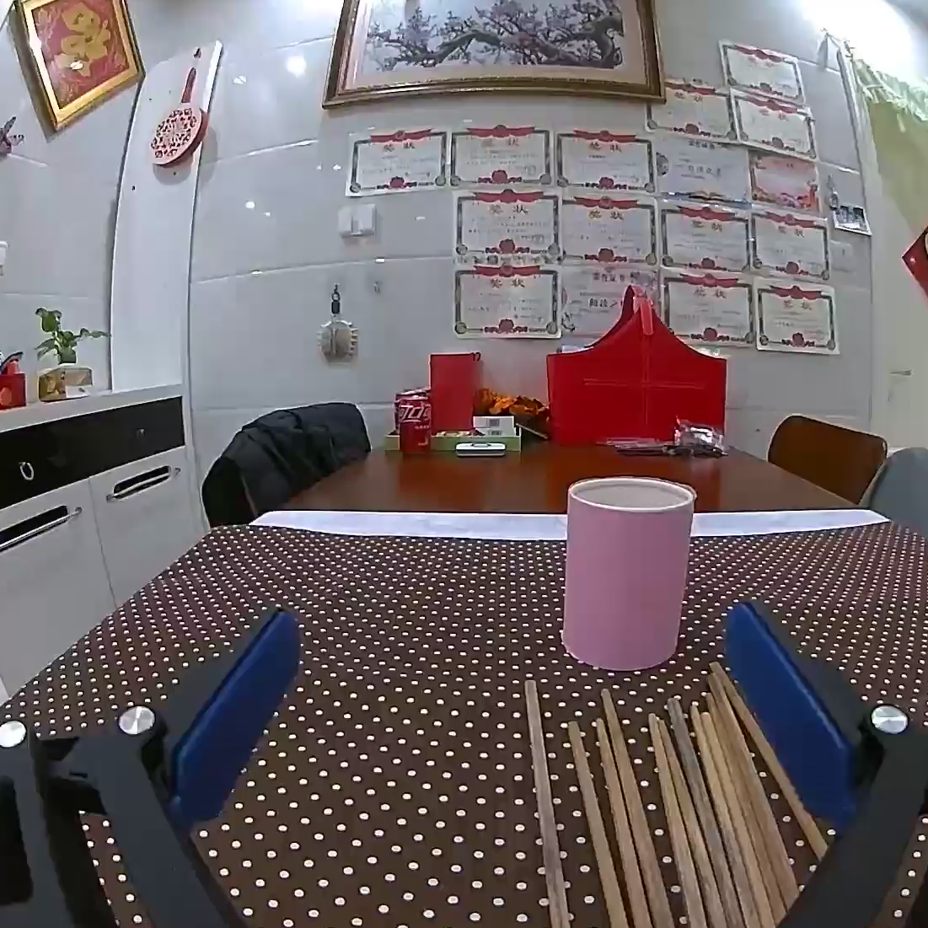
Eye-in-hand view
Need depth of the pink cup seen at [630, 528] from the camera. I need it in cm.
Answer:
28.5 centimetres
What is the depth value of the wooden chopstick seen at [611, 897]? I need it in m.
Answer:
0.142 metres
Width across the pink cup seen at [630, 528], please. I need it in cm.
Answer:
7.5 centimetres
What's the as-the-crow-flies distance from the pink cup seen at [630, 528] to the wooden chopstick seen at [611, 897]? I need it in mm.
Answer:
193 millimetres
